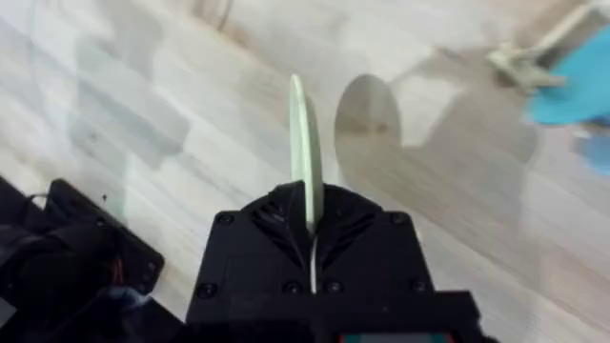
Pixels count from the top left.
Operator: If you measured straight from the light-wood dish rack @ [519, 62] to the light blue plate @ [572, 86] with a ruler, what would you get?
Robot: 5.2 centimeters
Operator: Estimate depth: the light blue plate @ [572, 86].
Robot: 23.1 centimeters
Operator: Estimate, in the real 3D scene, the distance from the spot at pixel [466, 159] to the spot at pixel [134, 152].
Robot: 38.4 centimeters
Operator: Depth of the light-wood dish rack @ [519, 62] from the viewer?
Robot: 27.3 centimeters
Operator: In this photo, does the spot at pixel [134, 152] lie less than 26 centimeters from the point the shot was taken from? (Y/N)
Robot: N
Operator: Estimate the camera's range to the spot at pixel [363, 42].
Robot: 32.1 centimeters
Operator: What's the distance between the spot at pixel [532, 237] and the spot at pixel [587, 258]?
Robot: 4.5 centimeters
